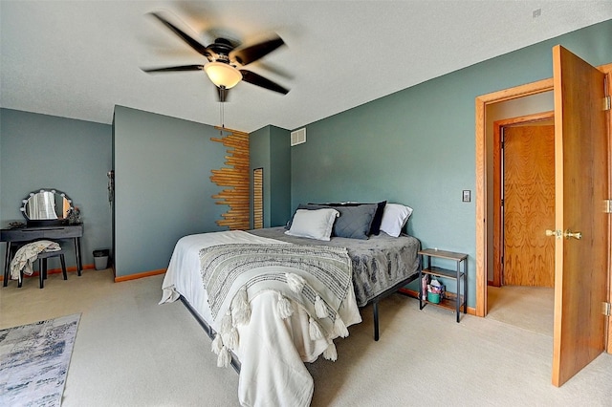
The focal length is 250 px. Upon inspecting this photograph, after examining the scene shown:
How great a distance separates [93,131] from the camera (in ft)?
14.0

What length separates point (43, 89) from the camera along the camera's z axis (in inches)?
118

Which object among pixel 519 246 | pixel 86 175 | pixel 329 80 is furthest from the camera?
pixel 86 175

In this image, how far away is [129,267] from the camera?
12.1 ft

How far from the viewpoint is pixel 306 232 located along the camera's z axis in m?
2.90

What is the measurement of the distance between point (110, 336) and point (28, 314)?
122 centimetres

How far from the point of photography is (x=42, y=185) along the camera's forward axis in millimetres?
3896

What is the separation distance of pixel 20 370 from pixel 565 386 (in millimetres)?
3549

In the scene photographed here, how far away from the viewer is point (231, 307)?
137 centimetres

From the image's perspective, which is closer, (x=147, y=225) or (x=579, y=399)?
(x=579, y=399)

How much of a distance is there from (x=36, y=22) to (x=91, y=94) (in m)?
1.44

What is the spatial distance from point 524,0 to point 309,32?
1.51 metres

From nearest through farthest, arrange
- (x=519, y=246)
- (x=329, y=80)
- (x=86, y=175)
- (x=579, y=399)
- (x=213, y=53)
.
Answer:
(x=579, y=399) → (x=213, y=53) → (x=329, y=80) → (x=519, y=246) → (x=86, y=175)

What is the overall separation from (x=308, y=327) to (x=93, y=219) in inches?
186

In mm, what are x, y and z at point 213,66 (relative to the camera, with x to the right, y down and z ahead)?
(-769, -1144, 2043)

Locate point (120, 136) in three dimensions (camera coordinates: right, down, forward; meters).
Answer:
(-2.72, -0.98, 3.58)

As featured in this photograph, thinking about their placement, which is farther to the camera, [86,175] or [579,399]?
[86,175]

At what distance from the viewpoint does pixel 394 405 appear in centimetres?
139

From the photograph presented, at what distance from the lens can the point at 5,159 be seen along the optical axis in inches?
143

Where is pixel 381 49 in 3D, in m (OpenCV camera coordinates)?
(0.68, -1.40, 2.23)

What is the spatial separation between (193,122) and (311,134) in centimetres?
208

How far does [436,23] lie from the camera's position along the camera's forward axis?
1.89 meters

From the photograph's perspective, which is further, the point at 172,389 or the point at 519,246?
the point at 519,246
